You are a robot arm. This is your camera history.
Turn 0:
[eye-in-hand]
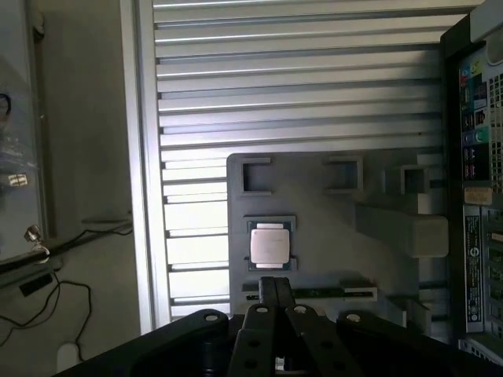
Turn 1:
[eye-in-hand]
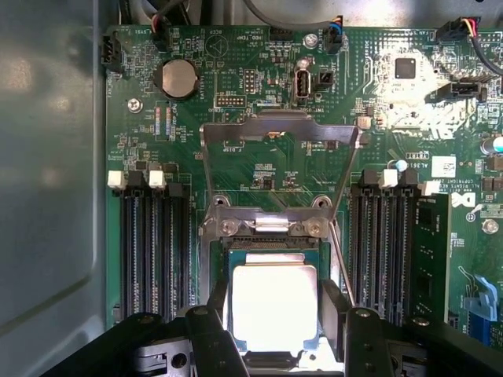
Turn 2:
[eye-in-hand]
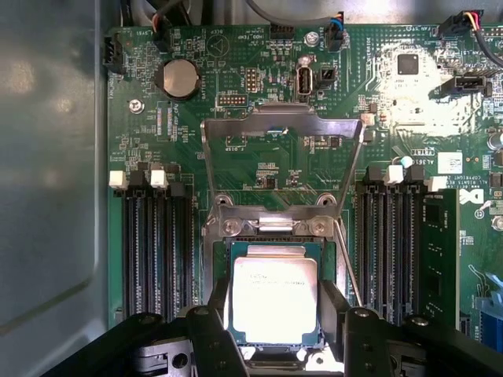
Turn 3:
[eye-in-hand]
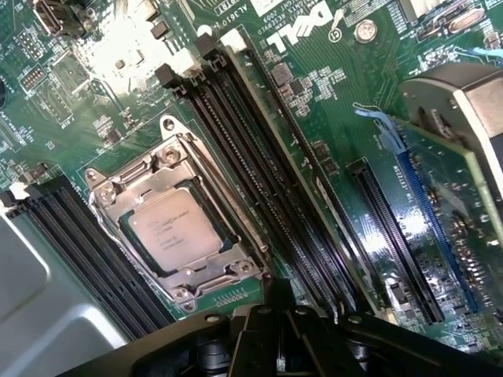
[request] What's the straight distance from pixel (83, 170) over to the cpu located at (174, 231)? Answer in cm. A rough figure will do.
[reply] 6 centimetres
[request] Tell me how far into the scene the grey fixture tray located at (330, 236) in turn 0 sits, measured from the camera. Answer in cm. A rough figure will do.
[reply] 34 centimetres
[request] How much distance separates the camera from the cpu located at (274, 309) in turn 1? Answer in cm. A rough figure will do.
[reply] 14 centimetres
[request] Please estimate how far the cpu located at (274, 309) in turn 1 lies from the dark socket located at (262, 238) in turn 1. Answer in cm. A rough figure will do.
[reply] 4 centimetres
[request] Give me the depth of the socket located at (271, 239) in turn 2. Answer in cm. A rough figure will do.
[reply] 16 centimetres
